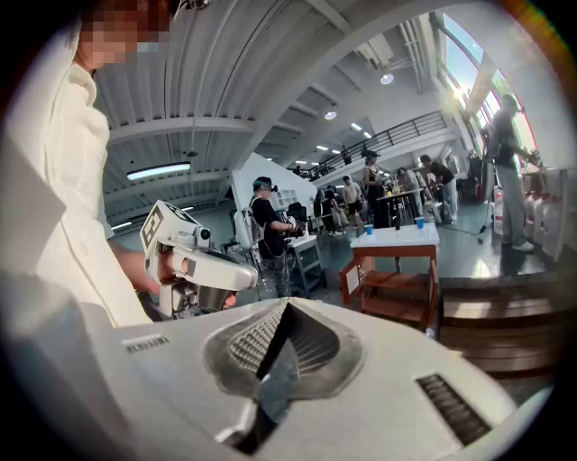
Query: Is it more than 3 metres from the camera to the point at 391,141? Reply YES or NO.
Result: YES
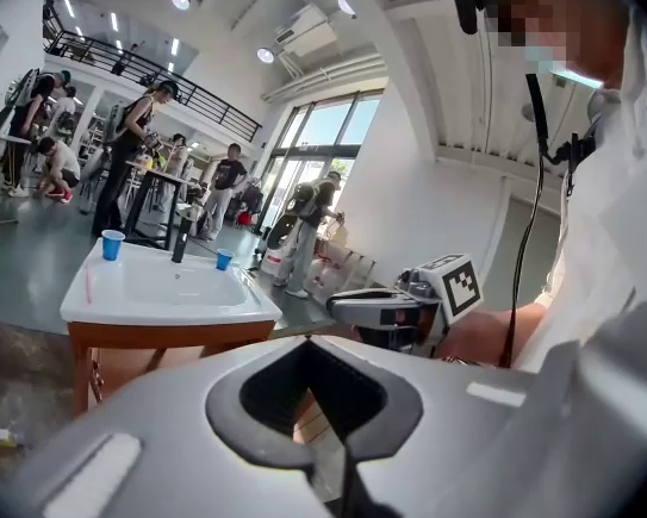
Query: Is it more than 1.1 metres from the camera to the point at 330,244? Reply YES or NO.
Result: YES
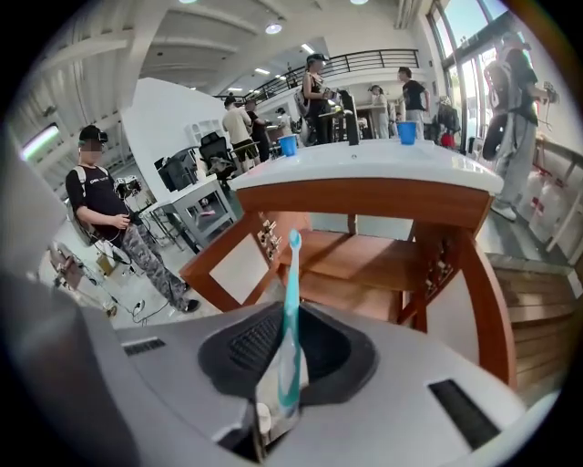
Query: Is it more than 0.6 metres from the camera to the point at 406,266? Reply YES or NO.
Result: NO
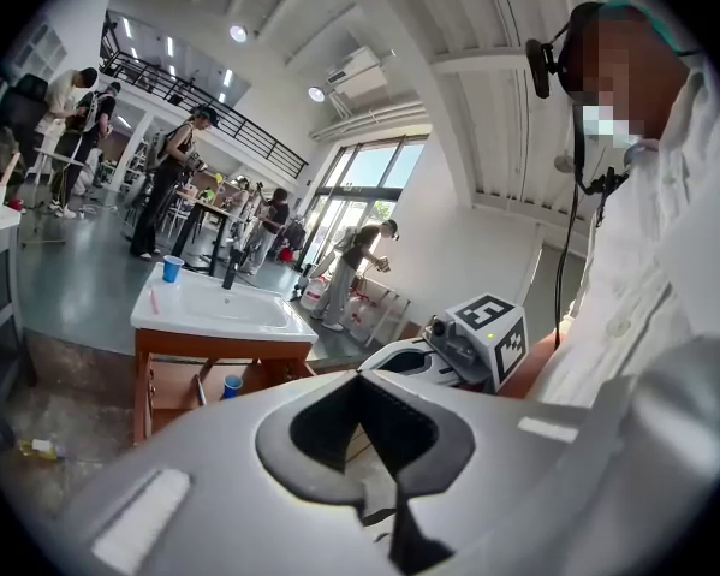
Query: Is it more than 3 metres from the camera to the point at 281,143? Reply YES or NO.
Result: YES
